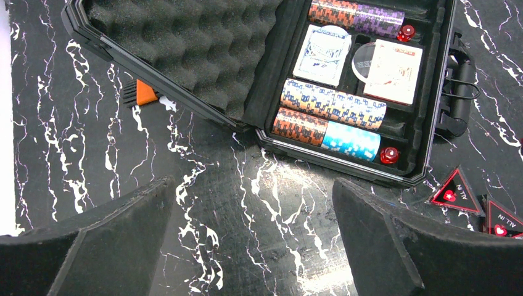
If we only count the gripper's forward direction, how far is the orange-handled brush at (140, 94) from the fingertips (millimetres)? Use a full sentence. Measured along the approach axis, the fingertips are short of the orange-handled brush at (140, 94) by 252 millimetres.
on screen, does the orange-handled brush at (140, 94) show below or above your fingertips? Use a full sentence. The orange-handled brush at (140, 94) appears above the fingertips in the frame.
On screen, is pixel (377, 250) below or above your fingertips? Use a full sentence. In the image, pixel (377, 250) is below the fingertips.
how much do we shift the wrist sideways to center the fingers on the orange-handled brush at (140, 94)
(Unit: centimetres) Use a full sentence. Lining my fingers up with the orange-handled brush at (140, 94) takes a sideways move of 17.9 centimetres to the left.
